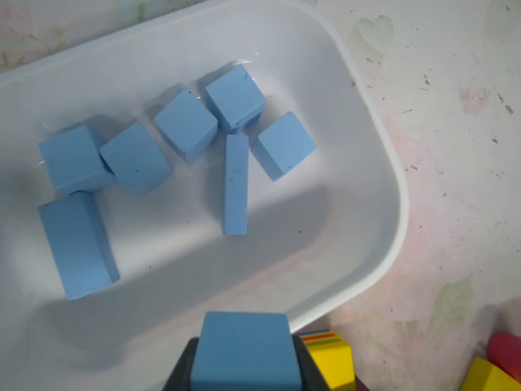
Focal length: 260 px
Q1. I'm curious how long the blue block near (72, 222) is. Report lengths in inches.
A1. I'd guess 2.3 inches.

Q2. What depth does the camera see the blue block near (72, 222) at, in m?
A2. 0.163 meters, roughly.

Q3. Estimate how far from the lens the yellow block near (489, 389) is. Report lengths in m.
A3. Roughly 0.184 meters.

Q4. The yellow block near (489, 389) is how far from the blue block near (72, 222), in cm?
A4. Straight line: 30.8 centimeters.

